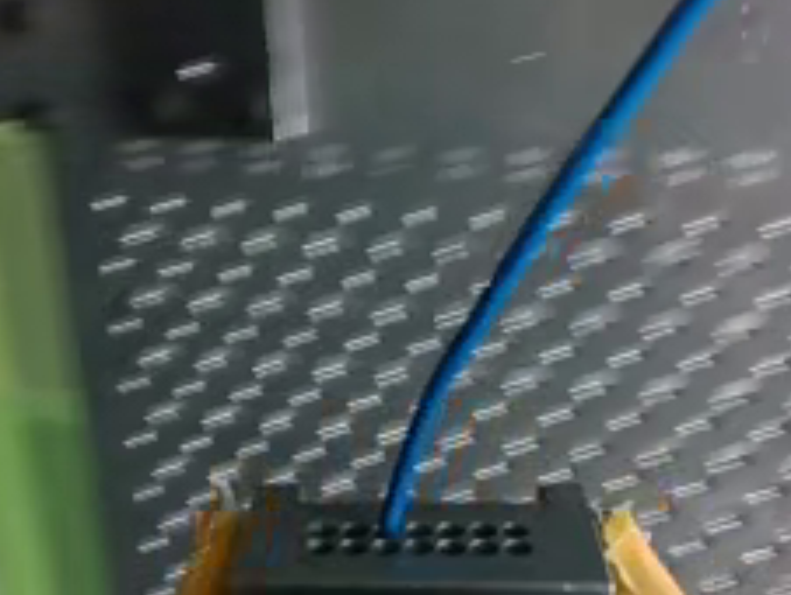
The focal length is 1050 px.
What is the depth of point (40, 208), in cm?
33.6
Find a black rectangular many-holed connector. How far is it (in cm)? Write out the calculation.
Position in the image: (488, 589)
Endpoints: (232, 574), (607, 574)
Apparent size = 607 - 232 = 375 px
Real size ≈ 4.1 cm
Distance = focal length * real size / apparent size = 1050 * 4.1 / 375 = 11.5 cm
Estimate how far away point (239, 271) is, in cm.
32.8
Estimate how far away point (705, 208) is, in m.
0.29
